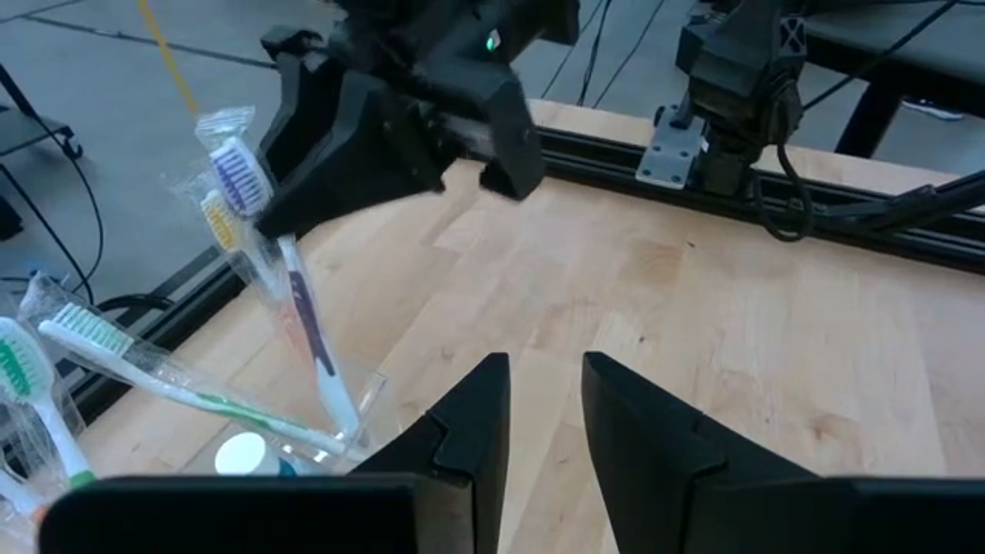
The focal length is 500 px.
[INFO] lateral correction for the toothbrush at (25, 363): left
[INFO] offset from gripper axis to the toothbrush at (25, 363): left 18.0cm and down 3.3cm
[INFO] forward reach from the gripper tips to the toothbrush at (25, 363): 6.0cm
